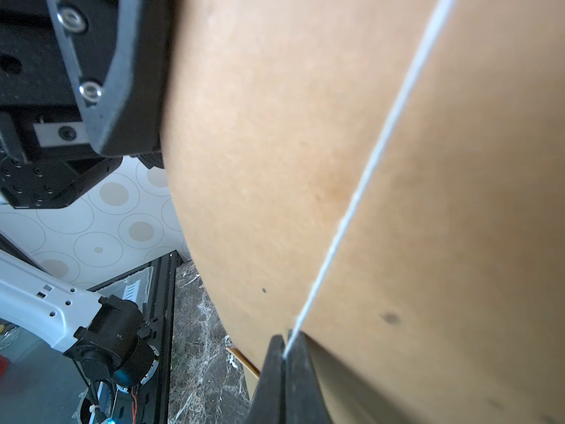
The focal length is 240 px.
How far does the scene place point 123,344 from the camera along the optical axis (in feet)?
1.144

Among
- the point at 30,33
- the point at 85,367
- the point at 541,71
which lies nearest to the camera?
the point at 541,71

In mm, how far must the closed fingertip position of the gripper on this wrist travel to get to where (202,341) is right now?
425

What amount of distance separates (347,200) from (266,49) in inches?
1.24

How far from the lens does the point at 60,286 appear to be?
1.080 ft

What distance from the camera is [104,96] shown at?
0.078 metres

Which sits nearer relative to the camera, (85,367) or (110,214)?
(85,367)

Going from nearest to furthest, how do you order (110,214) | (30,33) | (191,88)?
(191,88) < (30,33) < (110,214)

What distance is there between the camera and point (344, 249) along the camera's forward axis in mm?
55

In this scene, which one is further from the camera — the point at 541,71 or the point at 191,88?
the point at 191,88

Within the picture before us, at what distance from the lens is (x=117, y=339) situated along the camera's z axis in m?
0.343

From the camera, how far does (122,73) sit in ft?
0.221

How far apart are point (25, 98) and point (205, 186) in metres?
0.081

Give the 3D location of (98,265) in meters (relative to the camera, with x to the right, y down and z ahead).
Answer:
(-0.496, 0.135, 0.650)

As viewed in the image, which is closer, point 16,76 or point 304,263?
point 304,263

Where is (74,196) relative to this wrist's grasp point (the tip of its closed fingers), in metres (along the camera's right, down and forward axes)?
(-0.166, -0.061, 0.094)

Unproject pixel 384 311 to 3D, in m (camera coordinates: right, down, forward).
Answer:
(0.028, 0.025, 0.064)

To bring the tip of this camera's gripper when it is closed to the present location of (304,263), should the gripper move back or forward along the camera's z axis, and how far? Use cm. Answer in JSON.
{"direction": "back", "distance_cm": 2.8}

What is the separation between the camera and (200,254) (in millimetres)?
113

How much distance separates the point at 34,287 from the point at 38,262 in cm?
41.4

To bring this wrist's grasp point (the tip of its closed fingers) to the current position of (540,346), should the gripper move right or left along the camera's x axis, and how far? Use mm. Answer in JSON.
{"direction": "right", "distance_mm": 47}

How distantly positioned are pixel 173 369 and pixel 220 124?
1.609 feet

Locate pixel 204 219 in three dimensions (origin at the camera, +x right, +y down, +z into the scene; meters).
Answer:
(-0.030, 0.003, 0.093)

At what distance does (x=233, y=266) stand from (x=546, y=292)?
0.284ft

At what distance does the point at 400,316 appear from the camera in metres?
0.062

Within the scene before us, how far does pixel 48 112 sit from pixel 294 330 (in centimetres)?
13.1

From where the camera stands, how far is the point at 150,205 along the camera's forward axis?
61.7 cm
